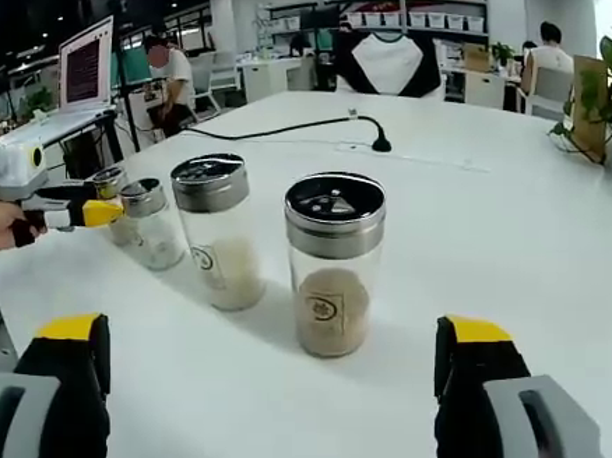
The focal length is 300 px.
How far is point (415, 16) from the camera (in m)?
3.698
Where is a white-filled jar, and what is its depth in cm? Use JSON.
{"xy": [211, 189], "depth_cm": 18.5}
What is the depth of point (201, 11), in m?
5.358
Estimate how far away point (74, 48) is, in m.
0.664
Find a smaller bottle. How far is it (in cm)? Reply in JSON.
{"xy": [143, 231], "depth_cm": 26.1}
